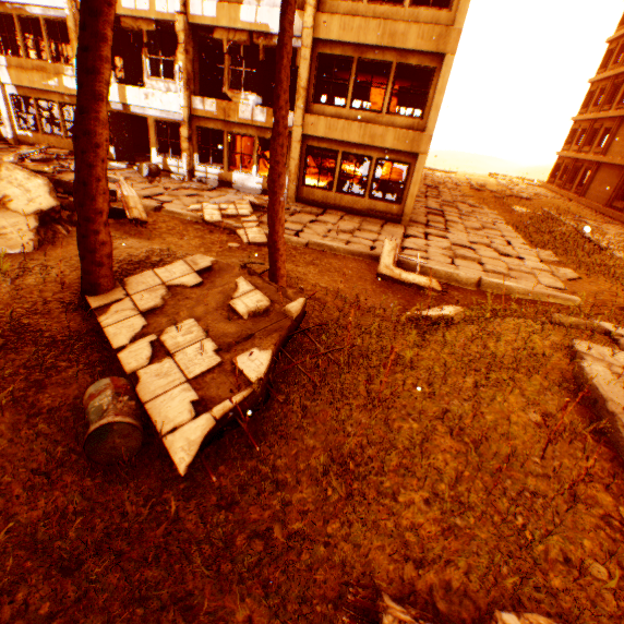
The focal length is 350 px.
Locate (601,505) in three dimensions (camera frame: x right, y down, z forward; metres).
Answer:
(2.66, 1.78, 3.15)

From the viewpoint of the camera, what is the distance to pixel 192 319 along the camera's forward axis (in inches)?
200

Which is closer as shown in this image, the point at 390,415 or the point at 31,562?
the point at 31,562

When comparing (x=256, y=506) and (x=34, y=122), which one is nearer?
(x=256, y=506)

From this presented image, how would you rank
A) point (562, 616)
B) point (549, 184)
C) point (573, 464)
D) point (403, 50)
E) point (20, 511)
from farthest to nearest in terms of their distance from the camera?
point (549, 184), point (403, 50), point (573, 464), point (20, 511), point (562, 616)

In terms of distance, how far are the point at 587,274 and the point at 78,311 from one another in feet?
46.6

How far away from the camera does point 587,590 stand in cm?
249

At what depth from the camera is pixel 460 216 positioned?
17.8 meters

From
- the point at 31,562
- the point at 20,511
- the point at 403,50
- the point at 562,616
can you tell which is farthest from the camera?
the point at 403,50

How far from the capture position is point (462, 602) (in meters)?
2.34

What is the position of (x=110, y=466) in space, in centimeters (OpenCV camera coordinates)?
(-212, 163, 360)

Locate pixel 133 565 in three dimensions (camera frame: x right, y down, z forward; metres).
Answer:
(-1.55, 2.21, 2.93)

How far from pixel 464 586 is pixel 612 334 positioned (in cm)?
561

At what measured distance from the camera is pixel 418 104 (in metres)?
33.6

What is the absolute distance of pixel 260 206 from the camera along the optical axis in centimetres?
1280

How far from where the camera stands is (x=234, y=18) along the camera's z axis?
43.3ft

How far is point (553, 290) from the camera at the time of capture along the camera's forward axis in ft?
33.3

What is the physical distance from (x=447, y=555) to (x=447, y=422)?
55.9 inches

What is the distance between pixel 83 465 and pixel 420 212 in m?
16.9

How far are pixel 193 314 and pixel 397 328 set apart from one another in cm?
344

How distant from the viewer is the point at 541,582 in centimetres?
249

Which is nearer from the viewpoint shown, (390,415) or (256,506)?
(256,506)

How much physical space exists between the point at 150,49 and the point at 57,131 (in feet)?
30.2
